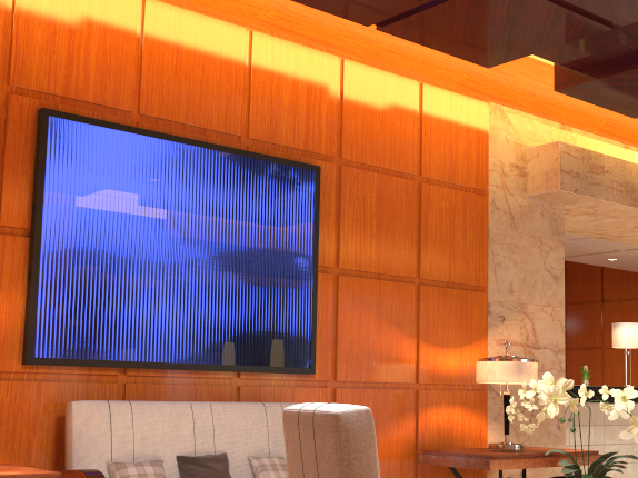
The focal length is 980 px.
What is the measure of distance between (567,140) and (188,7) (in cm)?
396

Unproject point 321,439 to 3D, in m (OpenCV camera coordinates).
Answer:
(0.01, 0.59, 2.90)

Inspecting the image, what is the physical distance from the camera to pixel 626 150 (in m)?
9.47

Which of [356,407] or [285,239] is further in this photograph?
[285,239]

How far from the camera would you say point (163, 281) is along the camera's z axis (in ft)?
20.0

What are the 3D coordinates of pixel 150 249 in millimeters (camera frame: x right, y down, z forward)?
(-1016, 66, 6071)

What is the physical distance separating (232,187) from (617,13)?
264 centimetres

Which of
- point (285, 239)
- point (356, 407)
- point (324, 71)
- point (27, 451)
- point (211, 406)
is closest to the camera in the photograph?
point (356, 407)

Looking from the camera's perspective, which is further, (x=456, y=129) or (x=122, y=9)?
(x=456, y=129)

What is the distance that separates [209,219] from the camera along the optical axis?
20.8 feet

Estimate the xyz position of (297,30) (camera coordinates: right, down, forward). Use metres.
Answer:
(-0.15, -1.47, 7.06)

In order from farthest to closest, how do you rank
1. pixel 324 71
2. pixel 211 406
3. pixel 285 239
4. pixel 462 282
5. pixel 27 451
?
pixel 462 282, pixel 324 71, pixel 285 239, pixel 211 406, pixel 27 451

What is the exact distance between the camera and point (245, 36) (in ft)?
22.1

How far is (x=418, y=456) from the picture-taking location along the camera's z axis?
23.2 ft

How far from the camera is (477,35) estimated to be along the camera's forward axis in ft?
20.5

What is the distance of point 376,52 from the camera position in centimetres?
751

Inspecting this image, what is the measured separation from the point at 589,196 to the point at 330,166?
264 cm

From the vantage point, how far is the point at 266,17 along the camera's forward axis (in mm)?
6906

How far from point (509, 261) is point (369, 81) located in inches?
79.4

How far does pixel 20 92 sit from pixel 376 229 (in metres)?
2.71

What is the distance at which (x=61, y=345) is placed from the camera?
5663 mm

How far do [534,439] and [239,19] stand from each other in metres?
4.20

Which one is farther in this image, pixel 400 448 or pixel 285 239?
pixel 400 448
